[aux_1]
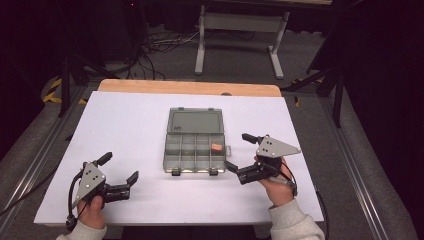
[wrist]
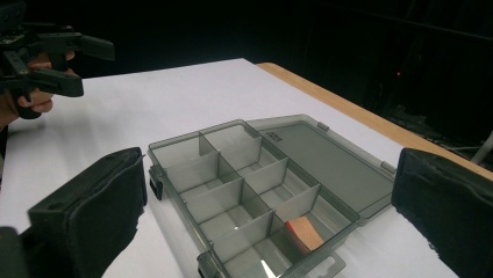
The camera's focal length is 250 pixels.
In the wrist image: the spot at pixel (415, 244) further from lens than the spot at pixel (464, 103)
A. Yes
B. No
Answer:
B
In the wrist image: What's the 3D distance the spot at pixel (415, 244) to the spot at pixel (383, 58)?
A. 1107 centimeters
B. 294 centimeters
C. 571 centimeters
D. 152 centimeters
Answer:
D
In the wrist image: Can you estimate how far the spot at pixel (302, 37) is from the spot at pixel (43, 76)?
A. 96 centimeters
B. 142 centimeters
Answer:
B
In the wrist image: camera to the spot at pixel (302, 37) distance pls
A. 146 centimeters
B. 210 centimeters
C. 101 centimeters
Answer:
A
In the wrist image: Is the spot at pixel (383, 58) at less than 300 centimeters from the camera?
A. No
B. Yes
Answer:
B
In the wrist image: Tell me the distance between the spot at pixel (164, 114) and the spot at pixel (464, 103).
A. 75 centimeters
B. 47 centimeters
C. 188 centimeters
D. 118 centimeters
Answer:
C
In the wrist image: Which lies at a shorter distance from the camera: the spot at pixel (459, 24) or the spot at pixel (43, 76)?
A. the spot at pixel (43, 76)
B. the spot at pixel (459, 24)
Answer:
A
